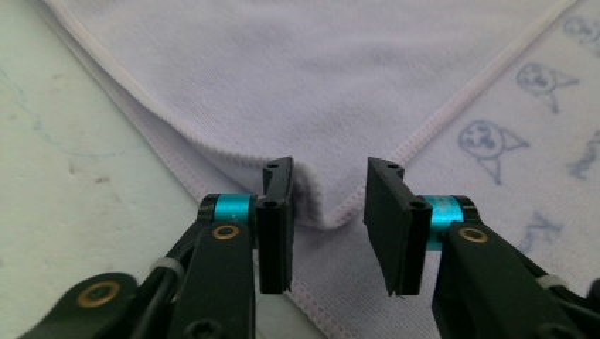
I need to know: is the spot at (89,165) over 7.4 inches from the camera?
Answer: No
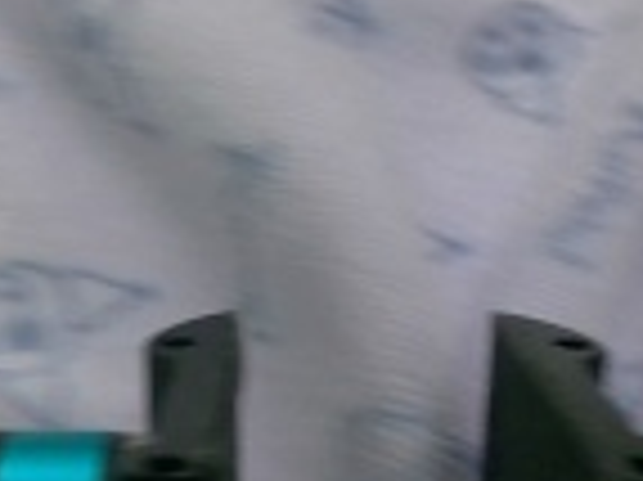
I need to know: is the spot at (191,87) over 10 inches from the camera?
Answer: No
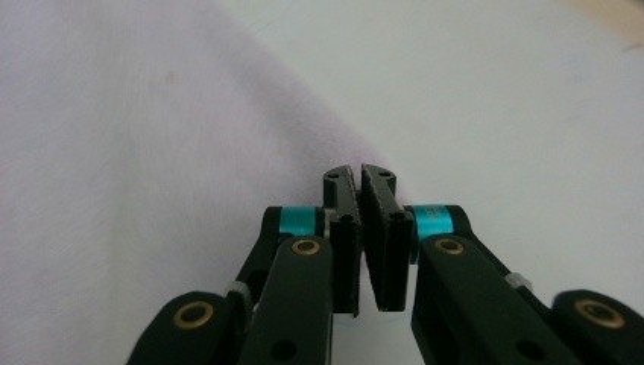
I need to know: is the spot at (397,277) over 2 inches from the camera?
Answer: Yes
